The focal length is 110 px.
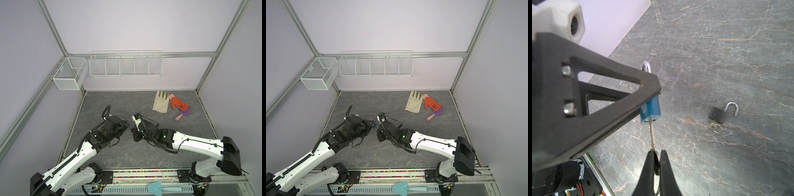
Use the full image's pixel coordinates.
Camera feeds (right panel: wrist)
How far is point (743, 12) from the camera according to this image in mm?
379

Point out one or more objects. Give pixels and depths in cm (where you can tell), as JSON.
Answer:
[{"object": "silver key", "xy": [652, 134]}, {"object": "blue padlock", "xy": [650, 112], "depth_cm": 9.5}, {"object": "black padlock", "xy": [717, 114], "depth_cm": 26.9}]

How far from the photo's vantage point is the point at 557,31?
94mm

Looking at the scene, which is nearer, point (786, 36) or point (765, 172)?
point (765, 172)

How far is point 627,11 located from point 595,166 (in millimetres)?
626

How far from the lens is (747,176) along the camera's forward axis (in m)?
0.23

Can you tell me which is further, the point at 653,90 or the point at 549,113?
the point at 653,90

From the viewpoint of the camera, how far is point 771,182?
0.22 meters

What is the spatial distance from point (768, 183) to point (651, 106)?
0.27m

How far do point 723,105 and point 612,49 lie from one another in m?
0.52

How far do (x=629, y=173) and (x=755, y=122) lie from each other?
31.7cm

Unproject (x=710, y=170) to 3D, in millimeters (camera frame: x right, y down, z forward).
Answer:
(98, 144, 245)

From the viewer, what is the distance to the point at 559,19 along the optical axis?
90 millimetres

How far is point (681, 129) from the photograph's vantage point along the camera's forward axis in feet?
0.95

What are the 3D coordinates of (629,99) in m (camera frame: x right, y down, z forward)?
(-0.024, 0.001, 0.077)

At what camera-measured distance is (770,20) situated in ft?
1.11

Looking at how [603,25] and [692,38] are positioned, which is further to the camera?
[603,25]

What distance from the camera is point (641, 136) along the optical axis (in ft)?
1.02
